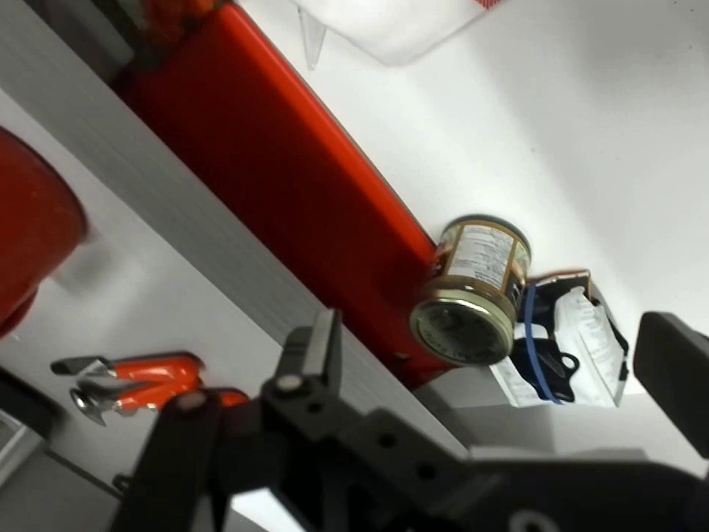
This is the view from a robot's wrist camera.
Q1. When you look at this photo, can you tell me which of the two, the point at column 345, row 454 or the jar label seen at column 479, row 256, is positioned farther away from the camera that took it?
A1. the jar label seen at column 479, row 256

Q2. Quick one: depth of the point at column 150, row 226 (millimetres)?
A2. approximately 257 mm

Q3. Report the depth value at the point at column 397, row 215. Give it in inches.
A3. approximately 16.5 in

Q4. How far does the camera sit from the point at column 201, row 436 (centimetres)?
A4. approximately 9.9 cm

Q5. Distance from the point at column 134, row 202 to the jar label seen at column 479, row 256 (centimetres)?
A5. approximately 22.6 cm

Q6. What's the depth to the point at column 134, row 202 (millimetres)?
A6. approximately 255 mm

